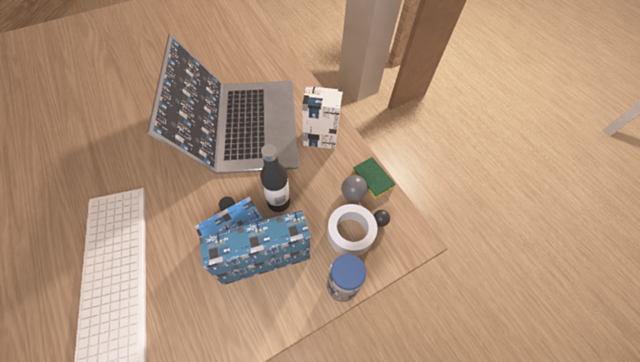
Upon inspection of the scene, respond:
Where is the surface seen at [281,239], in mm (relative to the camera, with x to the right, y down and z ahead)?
(-75, 112, 603)

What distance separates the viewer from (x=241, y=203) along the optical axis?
731 millimetres

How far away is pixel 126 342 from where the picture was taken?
2.081ft

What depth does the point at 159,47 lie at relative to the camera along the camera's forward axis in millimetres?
1102

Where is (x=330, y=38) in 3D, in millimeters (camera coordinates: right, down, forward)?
(84, -1178, 2601)

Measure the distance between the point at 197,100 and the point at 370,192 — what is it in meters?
0.533

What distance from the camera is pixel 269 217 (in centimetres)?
79.6

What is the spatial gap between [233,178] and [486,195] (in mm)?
1636

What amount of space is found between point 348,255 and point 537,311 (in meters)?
1.515

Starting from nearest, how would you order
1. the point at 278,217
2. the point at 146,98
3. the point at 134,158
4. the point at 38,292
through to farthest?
the point at 278,217, the point at 38,292, the point at 134,158, the point at 146,98

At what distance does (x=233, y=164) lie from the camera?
857mm

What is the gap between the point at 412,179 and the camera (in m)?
1.950

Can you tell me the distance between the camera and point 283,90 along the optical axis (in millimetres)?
1002

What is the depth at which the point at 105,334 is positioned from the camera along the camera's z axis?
0.640 m

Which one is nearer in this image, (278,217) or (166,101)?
(278,217)

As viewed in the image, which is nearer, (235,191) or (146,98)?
(235,191)

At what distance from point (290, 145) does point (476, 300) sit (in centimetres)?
133.6
